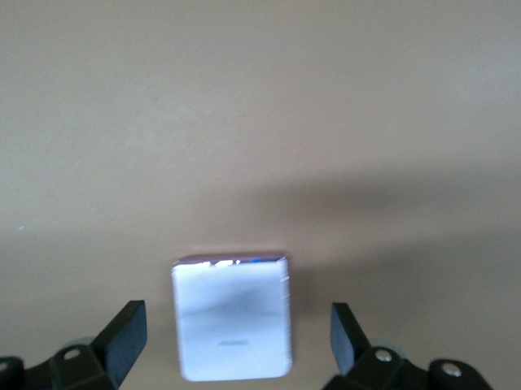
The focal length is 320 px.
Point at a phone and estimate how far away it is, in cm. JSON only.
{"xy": [230, 296], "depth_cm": 20.7}
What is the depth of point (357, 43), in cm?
20.5
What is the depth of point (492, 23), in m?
0.200
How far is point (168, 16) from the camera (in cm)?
20.8
